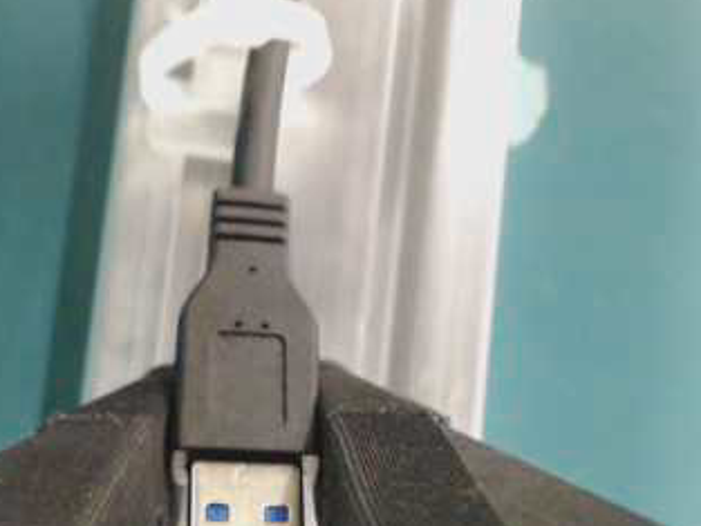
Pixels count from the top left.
<question>What's the range from the camera to the point at x=251, y=242?</question>
<answer>16.4 centimeters</answer>
<question>How far away does the point at x=587, y=515 sit from the point where this was shot?</question>
<answer>9.9 centimeters</answer>
<question>Checking: how far is the point at x=693, y=330 from my camera right now?</question>
<answer>24.5 centimeters</answer>
<question>How far away from the viewer does the point at x=554, y=446 sit?</question>
<answer>23.8 centimeters</answer>
